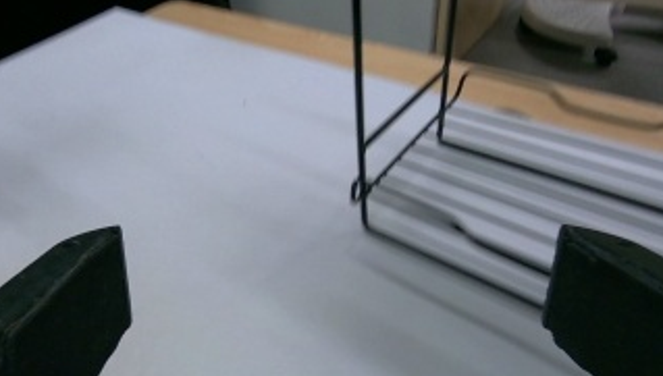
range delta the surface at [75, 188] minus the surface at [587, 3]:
-137 cm
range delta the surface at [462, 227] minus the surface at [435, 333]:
5 cm
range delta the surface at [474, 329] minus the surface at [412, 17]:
-115 cm
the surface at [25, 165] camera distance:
38 cm
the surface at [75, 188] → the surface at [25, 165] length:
7 cm
